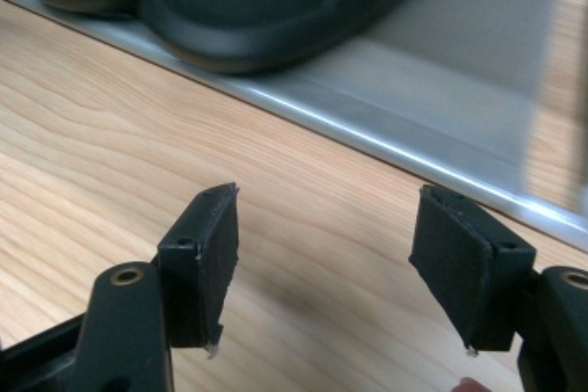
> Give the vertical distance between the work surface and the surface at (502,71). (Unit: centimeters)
0.0cm
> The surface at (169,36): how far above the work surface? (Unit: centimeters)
2.5cm
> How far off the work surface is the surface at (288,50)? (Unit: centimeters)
2.5cm
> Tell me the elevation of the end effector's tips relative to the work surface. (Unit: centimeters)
2.7cm
